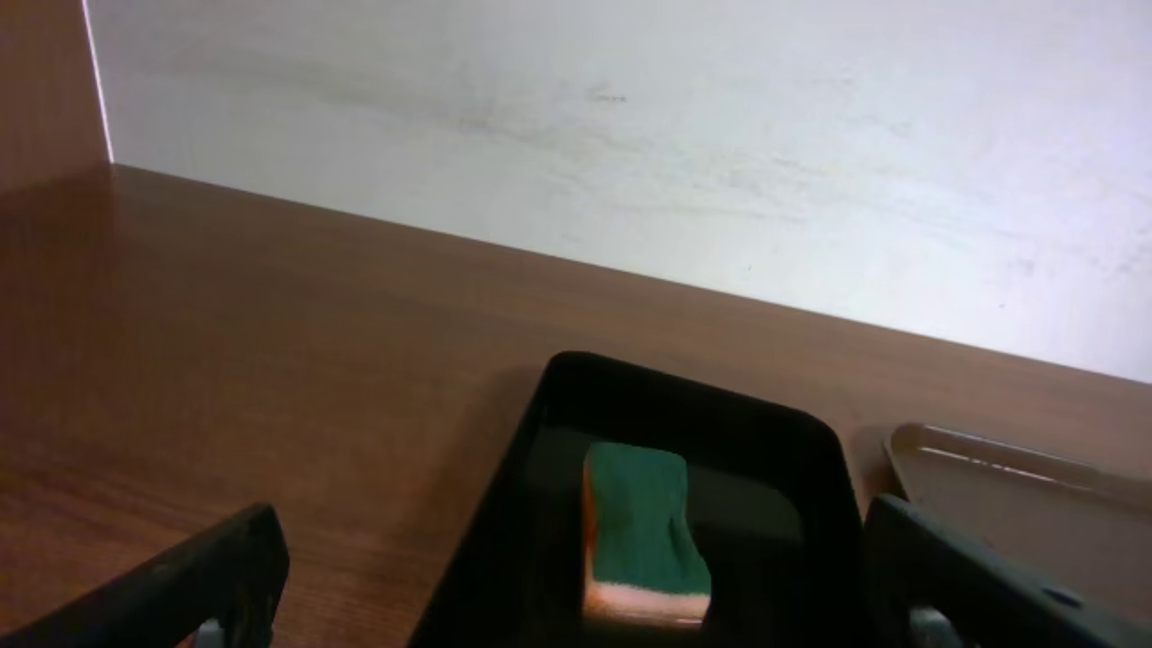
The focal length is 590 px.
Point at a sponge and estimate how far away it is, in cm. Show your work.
Location: (641, 522)
Endpoints: (584, 533), (690, 533)
Span in the image = 690 − 584 = 106 px
True span ≈ 5.3 cm
Depth = focal length × true span ÷ span in the image = 590 × 5.3 ÷ 106 = 29.5 cm
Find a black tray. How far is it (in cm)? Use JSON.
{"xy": [756, 432], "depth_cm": 37.7}
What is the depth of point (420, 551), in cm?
28.9
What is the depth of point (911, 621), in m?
0.082
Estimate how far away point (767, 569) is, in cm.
32.0
